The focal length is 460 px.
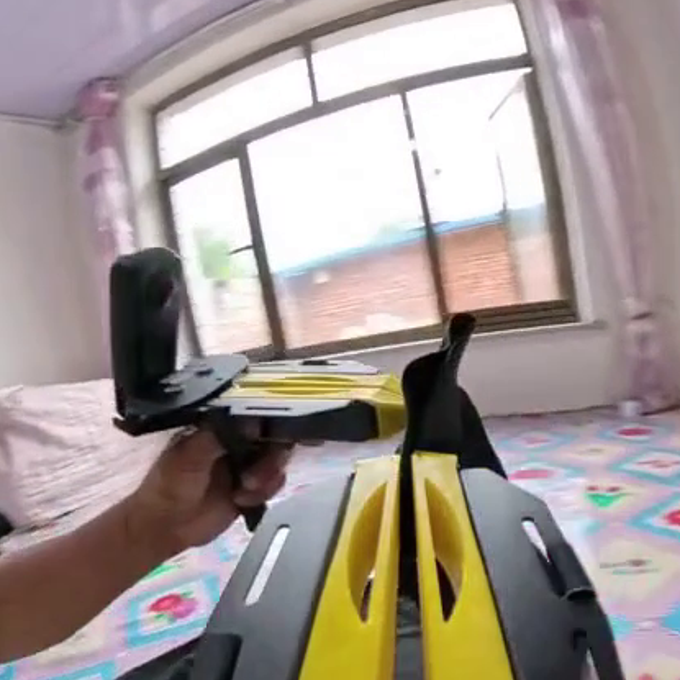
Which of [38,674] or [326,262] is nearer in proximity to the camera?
[38,674]

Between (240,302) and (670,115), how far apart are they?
2.438 meters

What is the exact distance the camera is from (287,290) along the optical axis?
2664 mm

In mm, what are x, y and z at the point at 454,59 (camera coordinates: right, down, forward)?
(506, -1445, 2147)

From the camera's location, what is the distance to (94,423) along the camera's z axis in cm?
223.0

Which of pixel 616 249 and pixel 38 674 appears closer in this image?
pixel 38 674

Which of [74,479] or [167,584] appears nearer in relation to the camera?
[167,584]

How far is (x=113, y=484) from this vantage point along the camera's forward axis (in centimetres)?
216.9

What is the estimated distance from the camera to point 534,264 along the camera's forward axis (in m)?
2.164

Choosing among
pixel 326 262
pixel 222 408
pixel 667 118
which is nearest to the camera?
pixel 222 408

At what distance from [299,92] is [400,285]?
4.079ft

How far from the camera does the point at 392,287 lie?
7.945 ft

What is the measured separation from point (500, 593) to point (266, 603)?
0.042 meters

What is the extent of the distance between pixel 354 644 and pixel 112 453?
99.89 inches

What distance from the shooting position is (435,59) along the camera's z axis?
7.156ft

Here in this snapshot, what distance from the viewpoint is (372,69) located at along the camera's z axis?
7.575 ft

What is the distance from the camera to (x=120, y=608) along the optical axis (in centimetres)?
97.7

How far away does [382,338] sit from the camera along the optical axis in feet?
7.845

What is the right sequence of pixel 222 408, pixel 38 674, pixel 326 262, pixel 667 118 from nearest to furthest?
pixel 222 408, pixel 38 674, pixel 667 118, pixel 326 262

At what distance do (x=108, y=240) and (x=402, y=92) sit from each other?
6.009ft

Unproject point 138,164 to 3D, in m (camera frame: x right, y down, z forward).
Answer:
(-1.270, -1.145, 2.798)

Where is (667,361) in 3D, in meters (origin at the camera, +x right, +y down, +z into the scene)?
(1.400, 0.016, 1.687)

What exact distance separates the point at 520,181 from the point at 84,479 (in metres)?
2.559
